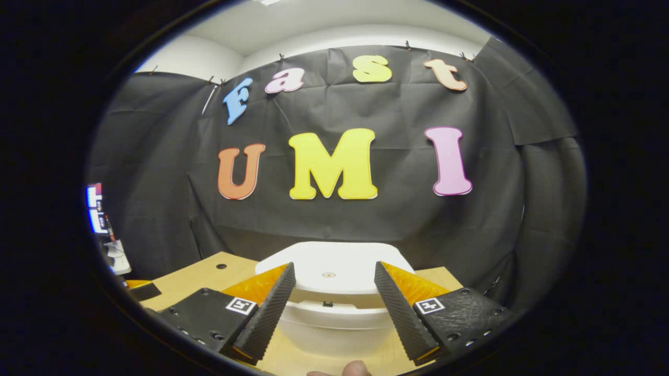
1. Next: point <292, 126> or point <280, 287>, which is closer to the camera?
point <280, 287>
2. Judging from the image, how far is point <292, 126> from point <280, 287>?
73.0 cm
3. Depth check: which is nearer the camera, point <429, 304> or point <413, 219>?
point <429, 304>
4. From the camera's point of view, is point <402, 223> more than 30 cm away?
yes
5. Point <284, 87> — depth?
69.2 cm
